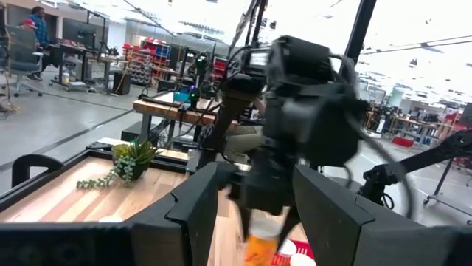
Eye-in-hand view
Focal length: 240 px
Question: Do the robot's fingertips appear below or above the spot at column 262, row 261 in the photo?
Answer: above

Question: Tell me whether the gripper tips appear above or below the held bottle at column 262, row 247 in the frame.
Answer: above

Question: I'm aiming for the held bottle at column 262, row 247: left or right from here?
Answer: right

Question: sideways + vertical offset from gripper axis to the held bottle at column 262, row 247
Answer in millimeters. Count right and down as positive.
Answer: [23, 200]

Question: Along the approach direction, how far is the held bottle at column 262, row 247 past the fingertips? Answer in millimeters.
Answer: 156

